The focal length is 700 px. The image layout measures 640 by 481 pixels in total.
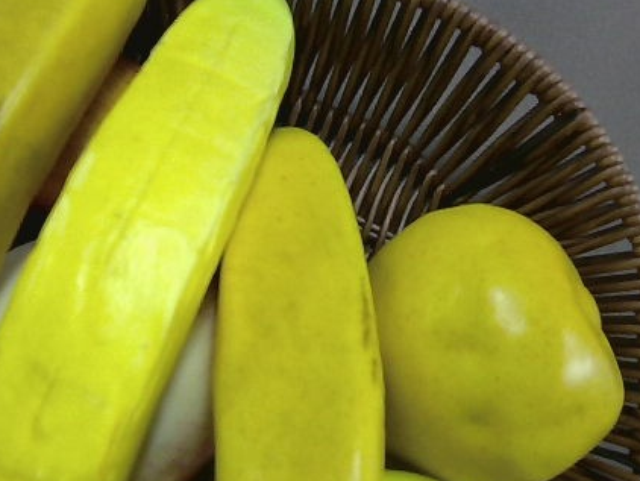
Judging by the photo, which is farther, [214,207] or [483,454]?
[483,454]

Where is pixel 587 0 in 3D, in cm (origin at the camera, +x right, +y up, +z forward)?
(9.5, 8.6, 25.3)

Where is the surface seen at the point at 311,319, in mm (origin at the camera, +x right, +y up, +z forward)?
(-2, -16, 144)

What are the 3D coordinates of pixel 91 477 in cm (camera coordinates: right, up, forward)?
(-4.1, -4.3, 12.5)

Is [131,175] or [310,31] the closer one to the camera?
[131,175]

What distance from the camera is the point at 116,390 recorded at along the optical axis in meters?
0.127

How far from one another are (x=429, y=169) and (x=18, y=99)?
5.35 inches

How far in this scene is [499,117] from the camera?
21.7 centimetres

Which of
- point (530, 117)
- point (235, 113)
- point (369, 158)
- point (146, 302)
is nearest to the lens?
point (146, 302)

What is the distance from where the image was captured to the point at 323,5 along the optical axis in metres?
0.215

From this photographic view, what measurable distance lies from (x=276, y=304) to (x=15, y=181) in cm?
6.3

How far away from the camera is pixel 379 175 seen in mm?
238

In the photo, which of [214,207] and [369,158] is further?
[369,158]

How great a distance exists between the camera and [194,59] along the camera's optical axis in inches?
6.55

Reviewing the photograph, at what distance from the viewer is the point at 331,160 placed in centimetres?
17.3

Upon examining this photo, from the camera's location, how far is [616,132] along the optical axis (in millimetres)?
249

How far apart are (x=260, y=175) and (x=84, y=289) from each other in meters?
0.049

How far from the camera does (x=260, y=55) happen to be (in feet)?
0.574

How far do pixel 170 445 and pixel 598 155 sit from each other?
0.142 m

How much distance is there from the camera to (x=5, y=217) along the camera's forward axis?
15.1 cm

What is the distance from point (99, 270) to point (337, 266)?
0.163ft

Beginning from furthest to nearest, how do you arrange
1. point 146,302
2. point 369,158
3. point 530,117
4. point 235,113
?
point 369,158 > point 530,117 > point 235,113 > point 146,302

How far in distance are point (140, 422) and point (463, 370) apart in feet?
0.246
